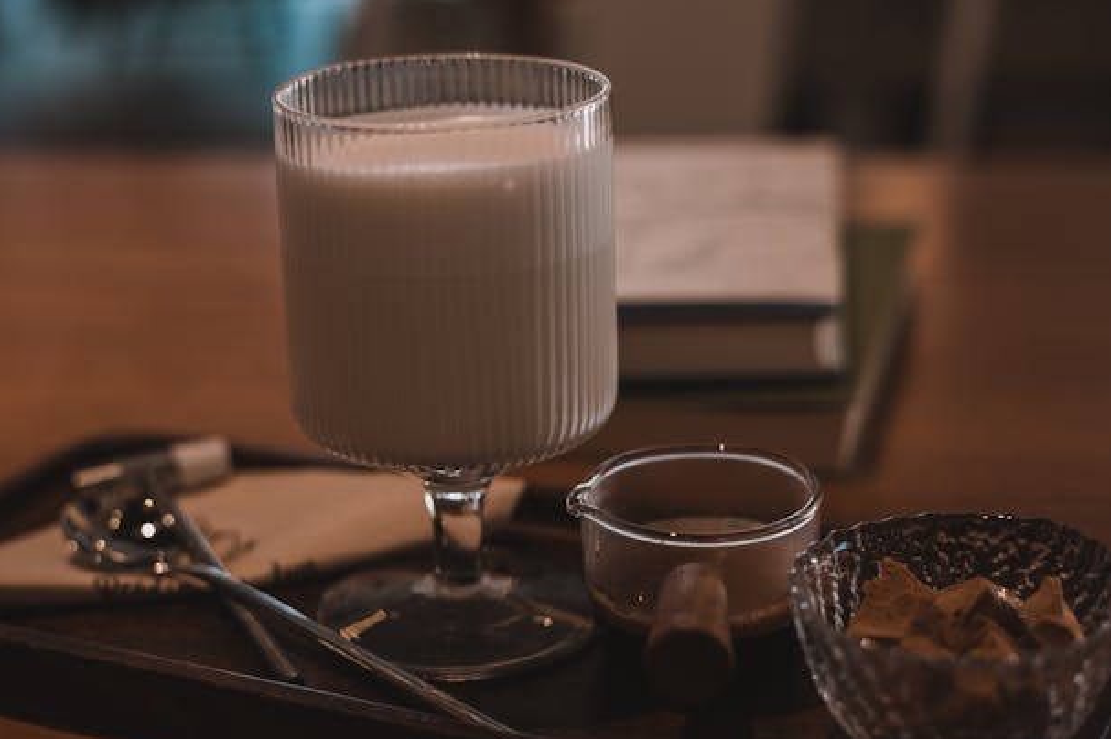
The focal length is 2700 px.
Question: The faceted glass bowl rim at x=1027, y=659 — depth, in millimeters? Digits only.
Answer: 557

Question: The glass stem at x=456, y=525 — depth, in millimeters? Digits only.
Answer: 669

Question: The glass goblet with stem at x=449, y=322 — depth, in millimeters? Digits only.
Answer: 616

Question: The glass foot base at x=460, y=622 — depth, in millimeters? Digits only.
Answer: 661

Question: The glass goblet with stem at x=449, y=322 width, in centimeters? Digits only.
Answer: 7.5

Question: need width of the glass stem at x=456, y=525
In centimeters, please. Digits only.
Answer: 1.2

